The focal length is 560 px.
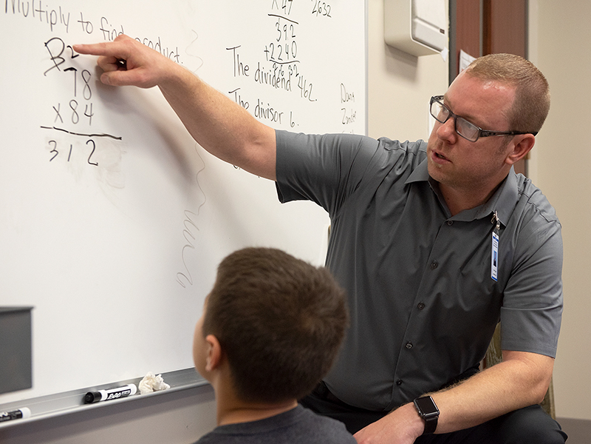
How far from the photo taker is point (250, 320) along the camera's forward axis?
736 millimetres

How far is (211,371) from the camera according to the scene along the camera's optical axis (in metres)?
0.79

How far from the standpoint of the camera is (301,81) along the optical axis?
146 cm

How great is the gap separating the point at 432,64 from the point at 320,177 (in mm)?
1214

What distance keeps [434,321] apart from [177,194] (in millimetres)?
667

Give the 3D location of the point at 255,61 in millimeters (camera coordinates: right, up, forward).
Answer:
(-93, 377, 1320)

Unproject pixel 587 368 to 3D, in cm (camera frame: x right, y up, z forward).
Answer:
(162, -81, 310)

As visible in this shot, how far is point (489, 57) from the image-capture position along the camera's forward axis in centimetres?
131

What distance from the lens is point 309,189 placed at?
1.32m

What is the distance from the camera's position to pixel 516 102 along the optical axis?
1290 mm

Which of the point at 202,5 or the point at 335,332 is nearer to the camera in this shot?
the point at 335,332

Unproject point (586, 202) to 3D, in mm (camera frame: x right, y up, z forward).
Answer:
(1629, 110, 3135)

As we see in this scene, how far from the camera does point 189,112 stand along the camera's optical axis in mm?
1097

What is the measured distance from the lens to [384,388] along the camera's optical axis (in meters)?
1.33

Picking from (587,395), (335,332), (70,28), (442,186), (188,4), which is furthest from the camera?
(587,395)

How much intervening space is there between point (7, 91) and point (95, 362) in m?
0.48

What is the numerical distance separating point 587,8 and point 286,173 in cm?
271

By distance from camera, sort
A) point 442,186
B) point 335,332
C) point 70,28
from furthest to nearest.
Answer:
point 442,186 > point 70,28 > point 335,332

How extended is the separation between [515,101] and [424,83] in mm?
980

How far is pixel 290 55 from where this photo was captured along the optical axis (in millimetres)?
1424

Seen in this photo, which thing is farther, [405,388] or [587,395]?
[587,395]

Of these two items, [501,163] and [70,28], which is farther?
[501,163]

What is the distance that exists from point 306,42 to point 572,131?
7.51ft
